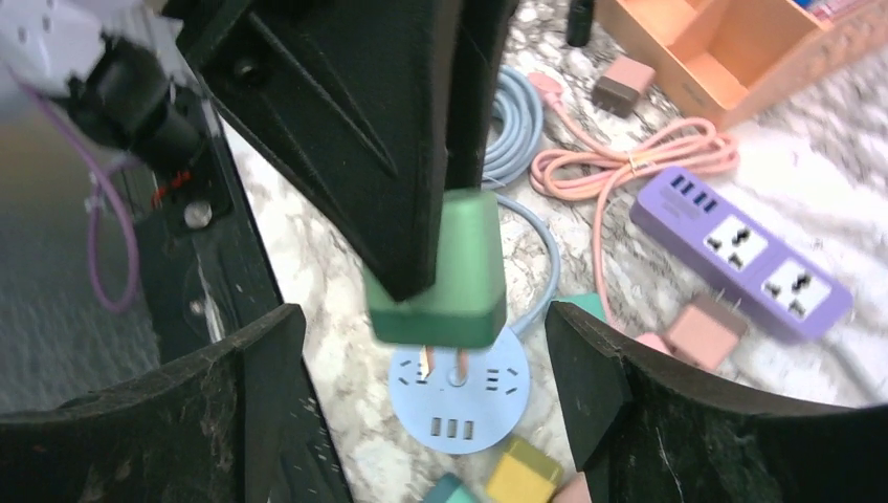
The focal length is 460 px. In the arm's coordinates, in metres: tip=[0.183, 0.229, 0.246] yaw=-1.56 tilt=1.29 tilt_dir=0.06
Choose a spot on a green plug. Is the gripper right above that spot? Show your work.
Green plug: at (451, 316)
Going straight down, the gripper lands at: (426, 310)
Offset right in the picture ≈ 0.011 m
Offset up in the picture ≈ -0.007 m
Picture right, in the arm's axes = (cos(yaw), sin(yaw)) = (cos(-1.56), sin(-1.56)) = (0.011, -1.000)
Picture up, in the arm's axes = (-sin(yaw), cos(yaw)) = (1.000, 0.011)
Move = offset right * picture right + offset up * picture up = 0.011 * (0.011, -1.000) + (-0.007) * (1.000, 0.011) = (-0.007, -0.011) m
Goal = tip + move = (0.183, 0.229) + (-0.007, -0.011) = (0.176, 0.218) m
Length of the move = sqrt((-0.007)^2 + (-0.011)^2) = 0.013 m
Lined up (within 0.02 m)? 0.013 < 0.02, so yes
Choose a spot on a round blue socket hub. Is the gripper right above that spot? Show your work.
Round blue socket hub: at (458, 416)
Going straight down, the gripper lands at: (426, 310)
Offset right in the picture ≈ -0.022 m (measured parallel to the ground, though from here the point appears right of the landing spot)
Offset up in the picture ≈ -0.021 m
Picture right, in the arm's axes = (cos(yaw), sin(yaw)) = (cos(-1.56), sin(-1.56)) = (0.011, -1.000)
Picture up, in the arm's axes = (-sin(yaw), cos(yaw)) = (1.000, 0.011)
Move = offset right * picture right + offset up * picture up = -0.022 * (0.011, -1.000) + (-0.021) * (1.000, 0.011) = (-0.021, 0.022) m
Goal = tip + move = (0.183, 0.229) + (-0.021, 0.022) = (0.162, 0.251) m
Length of the move = sqrt((-0.021)^2 + 0.022^2) = 0.030 m
Lined up (within 0.02 m)? 0.030 >= 0.02, so no
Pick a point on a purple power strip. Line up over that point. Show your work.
Purple power strip: at (794, 301)
Going straight down, the gripper lands at: (426, 310)
Offset right in the picture ≈ 0.220 m
Offset up in the picture ≈ 0.050 m
Picture right, in the arm's axes = (cos(yaw), sin(yaw)) = (cos(-1.56), sin(-1.56)) = (0.011, -1.000)
Picture up, in the arm's axes = (-sin(yaw), cos(yaw)) = (1.000, 0.011)
Move = offset right * picture right + offset up * picture up = 0.220 * (0.011, -1.000) + 0.050 * (1.000, 0.011) = (0.052, -0.219) m
Goal = tip + move = (0.183, 0.229) + (0.052, -0.219) = (0.235, 0.010) m
Length of the move = sqrt(0.052^2 + (-0.219)^2) = 0.225 m
Lined up before the move (within 0.02 m)? 0.225 >= 0.02, so no
